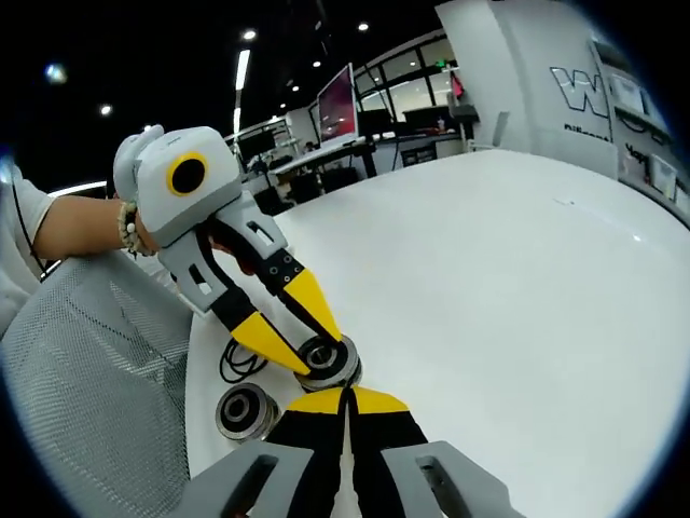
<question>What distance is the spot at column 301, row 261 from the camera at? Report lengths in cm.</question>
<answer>I'd say 27.9 centimetres.</answer>
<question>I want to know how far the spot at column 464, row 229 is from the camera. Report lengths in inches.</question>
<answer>Approximately 9.4 inches.</answer>
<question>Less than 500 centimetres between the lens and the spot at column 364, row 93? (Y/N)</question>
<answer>Y.</answer>
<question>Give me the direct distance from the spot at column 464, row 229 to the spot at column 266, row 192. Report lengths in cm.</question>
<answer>About 330.3 centimetres apart.</answer>
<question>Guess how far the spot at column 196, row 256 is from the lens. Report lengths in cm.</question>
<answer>Approximately 12.7 centimetres.</answer>
